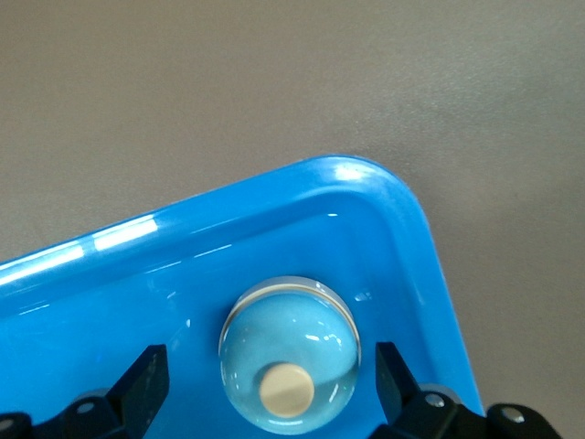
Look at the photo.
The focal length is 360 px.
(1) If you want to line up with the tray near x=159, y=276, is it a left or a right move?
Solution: I'm going with left.
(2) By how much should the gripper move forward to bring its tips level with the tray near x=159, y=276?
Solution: 0.7 centimeters.
